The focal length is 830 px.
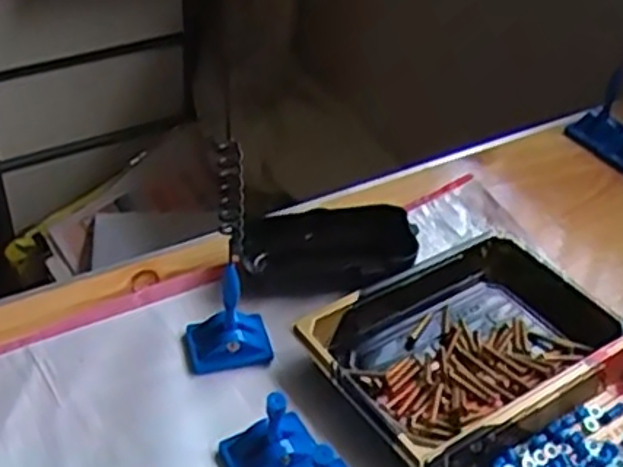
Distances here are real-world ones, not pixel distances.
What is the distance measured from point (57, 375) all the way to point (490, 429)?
227 mm

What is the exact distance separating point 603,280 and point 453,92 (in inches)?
33.03

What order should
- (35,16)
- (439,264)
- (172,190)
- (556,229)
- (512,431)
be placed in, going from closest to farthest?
1. (512,431)
2. (439,264)
3. (556,229)
4. (35,16)
5. (172,190)

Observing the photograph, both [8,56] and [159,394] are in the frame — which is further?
[8,56]

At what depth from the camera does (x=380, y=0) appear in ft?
4.231

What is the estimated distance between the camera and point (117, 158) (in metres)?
1.309

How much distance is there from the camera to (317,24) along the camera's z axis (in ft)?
4.275

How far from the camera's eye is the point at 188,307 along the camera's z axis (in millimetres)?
499

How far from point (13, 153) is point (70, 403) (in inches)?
33.89

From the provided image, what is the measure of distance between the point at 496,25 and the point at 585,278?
2.748ft

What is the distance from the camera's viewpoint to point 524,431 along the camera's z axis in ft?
1.397

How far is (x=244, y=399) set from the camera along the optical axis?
1.459 ft

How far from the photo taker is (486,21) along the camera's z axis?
1287 mm

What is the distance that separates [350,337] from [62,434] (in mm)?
166

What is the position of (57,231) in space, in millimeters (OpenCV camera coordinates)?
(-380, -3, 1233)

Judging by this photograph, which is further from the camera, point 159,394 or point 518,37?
point 518,37

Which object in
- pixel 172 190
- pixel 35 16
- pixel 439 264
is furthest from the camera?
pixel 172 190

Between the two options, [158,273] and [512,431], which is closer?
[512,431]

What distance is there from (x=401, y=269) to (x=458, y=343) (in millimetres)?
57

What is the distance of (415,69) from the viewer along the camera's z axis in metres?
1.322

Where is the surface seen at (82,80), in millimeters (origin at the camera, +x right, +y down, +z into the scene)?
(-337, -224, 1209)

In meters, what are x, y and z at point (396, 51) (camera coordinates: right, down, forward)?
(0.133, -0.287, 1.315)

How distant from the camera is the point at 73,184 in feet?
4.268
